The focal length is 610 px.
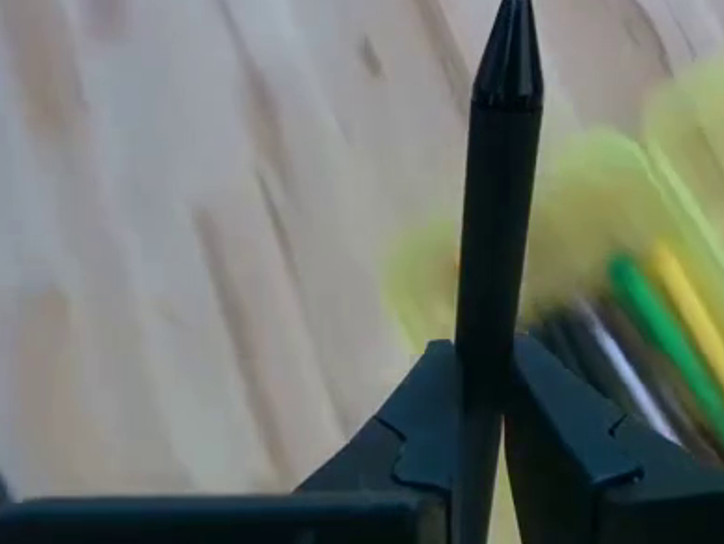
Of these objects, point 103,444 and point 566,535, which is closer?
point 566,535

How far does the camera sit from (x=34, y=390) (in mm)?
372

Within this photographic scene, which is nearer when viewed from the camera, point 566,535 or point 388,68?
point 566,535

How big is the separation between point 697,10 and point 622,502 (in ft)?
1.089

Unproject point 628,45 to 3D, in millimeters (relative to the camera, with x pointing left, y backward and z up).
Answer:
(-143, -309, 122)

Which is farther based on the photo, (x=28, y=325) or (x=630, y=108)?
(x=28, y=325)

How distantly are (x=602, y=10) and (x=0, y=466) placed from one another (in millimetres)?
423

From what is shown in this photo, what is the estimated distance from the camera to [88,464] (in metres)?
0.357

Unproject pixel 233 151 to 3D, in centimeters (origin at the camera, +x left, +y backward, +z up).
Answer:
(7.2, -36.0, 6.9)

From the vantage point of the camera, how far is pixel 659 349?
0.913 feet

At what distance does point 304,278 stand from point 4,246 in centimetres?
19.0

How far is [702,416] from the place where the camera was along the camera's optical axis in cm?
26.9

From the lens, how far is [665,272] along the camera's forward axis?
0.920 feet

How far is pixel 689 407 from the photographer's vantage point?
0.271 metres

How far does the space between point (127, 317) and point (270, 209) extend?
0.103 metres

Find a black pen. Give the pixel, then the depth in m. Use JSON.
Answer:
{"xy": [492, 217], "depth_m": 0.084}

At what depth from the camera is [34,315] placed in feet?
1.243

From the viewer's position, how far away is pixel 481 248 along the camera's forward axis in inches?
3.42
